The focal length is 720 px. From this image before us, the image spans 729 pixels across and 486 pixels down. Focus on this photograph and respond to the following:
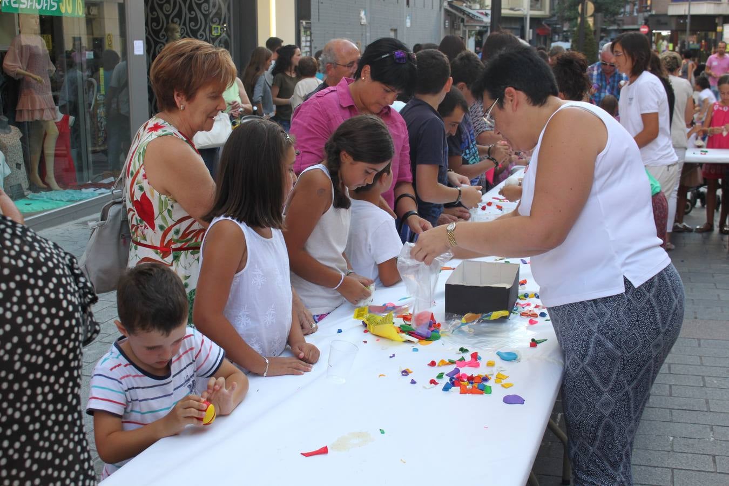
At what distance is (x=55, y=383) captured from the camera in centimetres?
131

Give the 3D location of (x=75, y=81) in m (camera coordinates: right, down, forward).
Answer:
(-2.95, -1.65, 7.33)

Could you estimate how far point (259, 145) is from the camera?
7.43ft

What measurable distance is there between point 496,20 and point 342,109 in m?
9.97

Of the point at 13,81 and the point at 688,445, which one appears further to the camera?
the point at 13,81

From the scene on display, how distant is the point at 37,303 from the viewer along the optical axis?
1250 mm

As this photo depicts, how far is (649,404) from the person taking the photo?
3.88m

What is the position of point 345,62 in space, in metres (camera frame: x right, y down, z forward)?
(-0.13, -1.25, 4.99)

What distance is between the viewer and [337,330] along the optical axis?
2707mm

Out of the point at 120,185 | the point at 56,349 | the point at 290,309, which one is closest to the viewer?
the point at 56,349

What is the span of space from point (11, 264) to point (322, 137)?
2.19 m

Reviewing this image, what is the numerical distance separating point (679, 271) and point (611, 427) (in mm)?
4860

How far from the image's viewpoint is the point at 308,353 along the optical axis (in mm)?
2404

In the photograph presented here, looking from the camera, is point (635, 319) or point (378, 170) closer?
point (635, 319)

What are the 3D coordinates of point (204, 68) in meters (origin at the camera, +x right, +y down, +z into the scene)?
(-0.55, -0.60, 2.48)

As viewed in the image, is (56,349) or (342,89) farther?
(342,89)

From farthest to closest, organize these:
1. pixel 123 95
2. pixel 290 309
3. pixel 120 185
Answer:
pixel 123 95 > pixel 120 185 > pixel 290 309

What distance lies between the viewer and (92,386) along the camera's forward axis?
6.29 ft

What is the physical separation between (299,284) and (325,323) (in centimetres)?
23

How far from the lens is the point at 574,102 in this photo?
2131 mm

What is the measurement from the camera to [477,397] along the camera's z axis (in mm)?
2166

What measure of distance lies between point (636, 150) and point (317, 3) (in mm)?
13669

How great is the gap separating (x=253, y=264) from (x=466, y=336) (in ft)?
2.86
